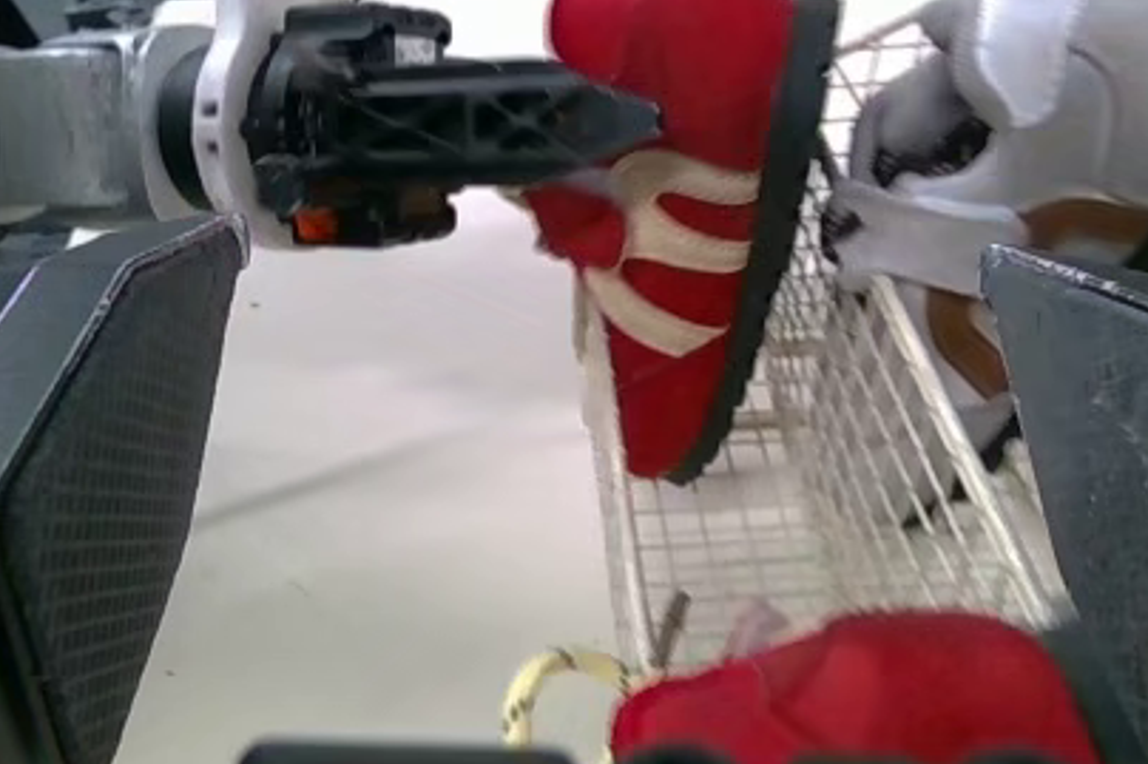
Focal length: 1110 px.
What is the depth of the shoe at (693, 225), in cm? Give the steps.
Real size ≈ 6.7 cm
Edges: (524, 197), (791, 242)
Size in the image = sqrt((791 - 524)^2 + (242 - 197)^2) = 271 px
Distance from the camera = focal length * real size / size in the image = 1110 * 6.7 / 271 = 27.4 cm
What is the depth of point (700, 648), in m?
0.318
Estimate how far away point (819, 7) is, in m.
0.254
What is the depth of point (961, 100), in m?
0.251
